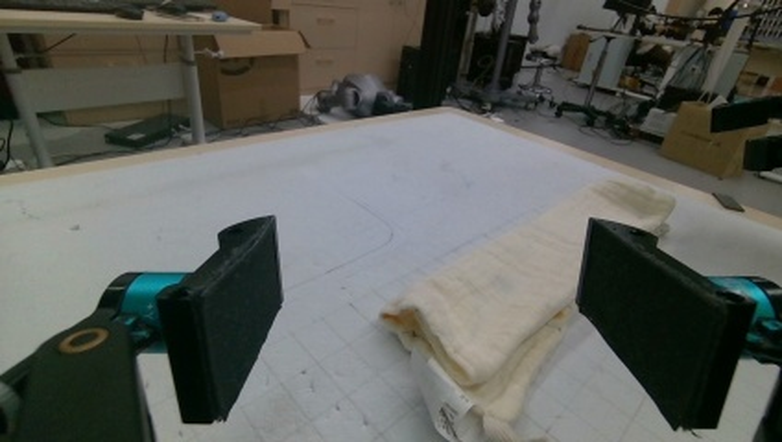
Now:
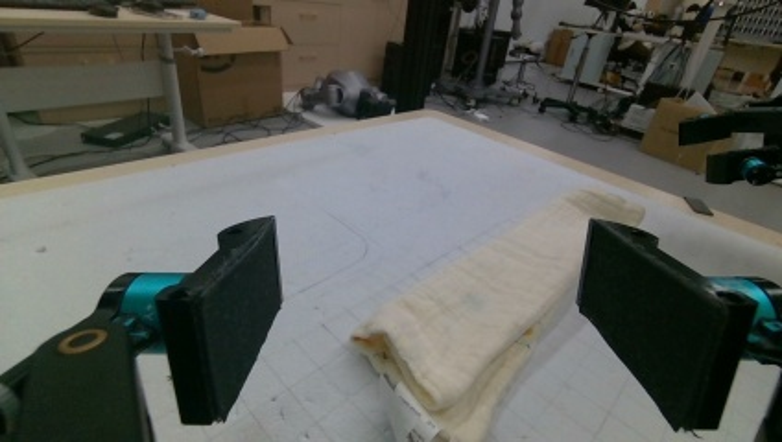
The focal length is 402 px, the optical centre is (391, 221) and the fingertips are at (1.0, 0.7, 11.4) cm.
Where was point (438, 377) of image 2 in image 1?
[470, 354]
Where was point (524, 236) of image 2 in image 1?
[551, 224]
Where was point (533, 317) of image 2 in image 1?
[565, 300]
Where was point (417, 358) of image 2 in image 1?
[449, 334]
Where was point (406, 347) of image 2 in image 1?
[438, 323]
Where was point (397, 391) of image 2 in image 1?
[429, 365]
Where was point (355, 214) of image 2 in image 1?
[378, 202]
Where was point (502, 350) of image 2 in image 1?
[534, 331]
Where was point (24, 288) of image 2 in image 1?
[60, 262]
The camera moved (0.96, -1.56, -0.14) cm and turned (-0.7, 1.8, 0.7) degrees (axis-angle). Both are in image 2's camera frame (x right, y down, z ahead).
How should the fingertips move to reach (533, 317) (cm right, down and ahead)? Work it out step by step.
Match in image 1: (565, 300)
Lens distortion: small
With the camera's turn undone = (565, 300) rotated by (0.7, -1.8, -0.7) degrees = (551, 292)
Shift in y = 292 - 317 = -25 px
Pixels from centre = 292 - 221 = 71 px
Depth = (focal length * move down - pixels from centre * move ahead) / shift = (402 * (-1.56) - 71 * (-0.14)) / (-25) = (-627.12 - (-9.94)) / (-25) = -617.18 / (-25) = 24.7 cm
Right of the camera = (x - centre x) * depth / focal length = (533 - 391) * 24.7 / 402 = 8.7 cm
Down from the camera = (y - centre y) * depth / focal length = (317 - 221) * 24.7 / 402 = 5.9 cm
From the fingertips = (right, down, depth) - fingertips = (8.7, 5.9, 24.7) - (1.0, 0.7, 11.4) = (7.7, 5.2, 13.3) cm
If I closed now, would that point be between the fingertips? no
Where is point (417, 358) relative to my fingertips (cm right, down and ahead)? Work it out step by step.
Match in image 1: (449, 334)
Lens distortion: small
With the camera's turn undone = (449, 334) rotated by (0.7, -1.8, -0.7) degrees = (437, 328)
Shift in y = 328 - 358 = -30 px
Pixels from centre = 328 - 221 = 107 px
Depth = (focal length * move down - pixels from centre * move ahead) / shift = (402 * (-1.56) - 107 * (-0.14)) / (-30) = (-627.12 - (-14.98)) / (-30) = -612.14 / (-30) = 20.4 cm
Right of the camera = (x - centre x) * depth / focal length = (417 - 391) * 20.4 / 402 = 1.3 cm
Down from the camera = (y - centre y) * depth / focal length = (358 - 221) * 20.4 / 402 = 7.0 cm
From the fingertips = (right, down, depth) - fingertips = (1.3, 7.0, 20.4) - (1.0, 0.7, 11.4) = (0.3, 6.3, 9.0) cm
If I closed now, would that point be between the fingertips? no
